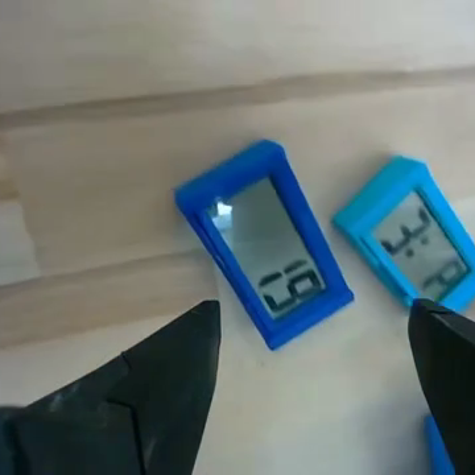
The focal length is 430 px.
What depth does the camera see the small display located at (409, 232) at? [centimetres] -> 15.2 cm
The small display located at (409, 232) width? [centimetres] -> 2.1 cm
